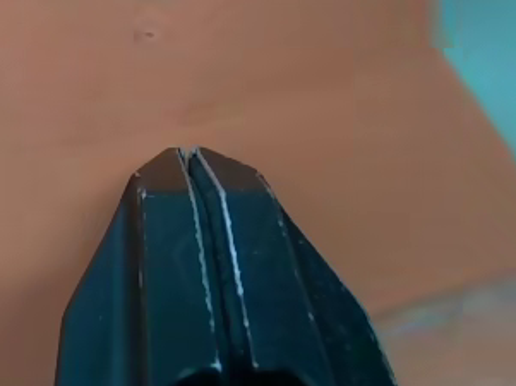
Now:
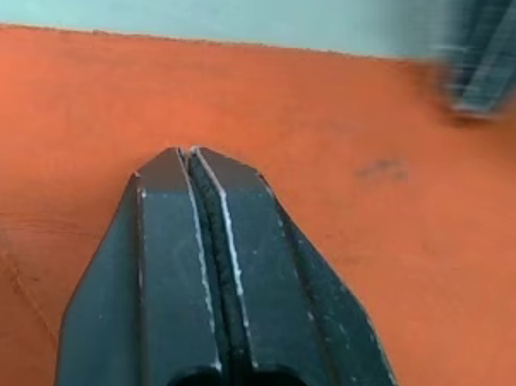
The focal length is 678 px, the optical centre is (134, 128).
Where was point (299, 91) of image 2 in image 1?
hidden
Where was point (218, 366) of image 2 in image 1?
on the gripper
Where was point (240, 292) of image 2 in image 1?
on the gripper
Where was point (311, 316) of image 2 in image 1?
on the gripper
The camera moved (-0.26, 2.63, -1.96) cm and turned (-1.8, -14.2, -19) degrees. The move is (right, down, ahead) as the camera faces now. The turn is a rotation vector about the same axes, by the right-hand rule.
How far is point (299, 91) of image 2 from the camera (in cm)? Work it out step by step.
Same point in image 1: hidden, so can't triangulate
Depth ≈ 11.4 cm
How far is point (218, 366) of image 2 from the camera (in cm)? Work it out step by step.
Same point in image 1: it moves with the camera, so can't triangulate
Depth ≈ 5.9 cm
